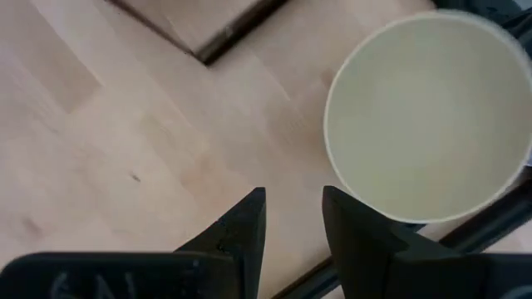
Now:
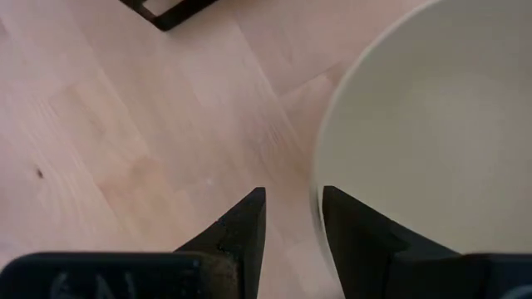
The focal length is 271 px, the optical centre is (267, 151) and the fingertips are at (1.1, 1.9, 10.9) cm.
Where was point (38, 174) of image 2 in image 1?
[135, 177]
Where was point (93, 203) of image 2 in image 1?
[175, 191]
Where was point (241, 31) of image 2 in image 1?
[259, 59]
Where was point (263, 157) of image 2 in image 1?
[289, 140]
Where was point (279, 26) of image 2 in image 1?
[284, 51]
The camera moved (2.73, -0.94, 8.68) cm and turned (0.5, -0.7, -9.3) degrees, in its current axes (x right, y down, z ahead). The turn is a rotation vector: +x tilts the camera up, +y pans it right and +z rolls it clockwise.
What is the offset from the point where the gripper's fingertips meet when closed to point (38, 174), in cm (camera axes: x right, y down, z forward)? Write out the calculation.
Same point in image 1: (135, 177)
Lens distortion: small
Without the rotation = (135, 177) rotated by (-0.5, 0.7, 9.3) degrees = (136, 158)
Shift in x = 136 - 38 = 98 px
Pixels from centre = 136 - 267 = -131 px
Depth = (focal length * move right - pixels from centre * move ahead) / shift = (271 * 2.73 - (-131) * 8.68) / 98 = (739.83 - (-1137.08)) / 98 = 1876.91 / 98 = 19.2 cm
Right of the camera: about -16.4 cm
Down from the camera: about 1.6 cm
Offset = (right, down, depth) - fingertips = (-16.4, 1.6, 19.2) - (1.1, 1.9, 10.9) = (-17.5, -0.3, 8.3) cm
Between the fingers? no
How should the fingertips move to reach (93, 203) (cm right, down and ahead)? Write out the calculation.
Same point in image 1: (175, 191)
Lens distortion: small
Without the rotation = (175, 191) rotated by (-0.5, 0.7, 9.3) degrees = (173, 178)
Shift in x = 173 - 93 = 80 px
Pixels from centre = 173 - 267 = -94 px
Depth = (focal length * move right - pixels from centre * move ahead) / shift = (271 * 2.73 - (-94) * 8.68) / 80 = (739.83 - (-815.92)) / 80 = 1555.75 / 80 = 19.4 cm
Right of the camera: about -12.6 cm
Down from the camera: about 3.7 cm
Offset = (right, down, depth) - fingertips = (-12.6, 3.7, 19.4) - (1.1, 1.9, 10.9) = (-13.7, 1.8, 8.5) cm
Between the fingers? no
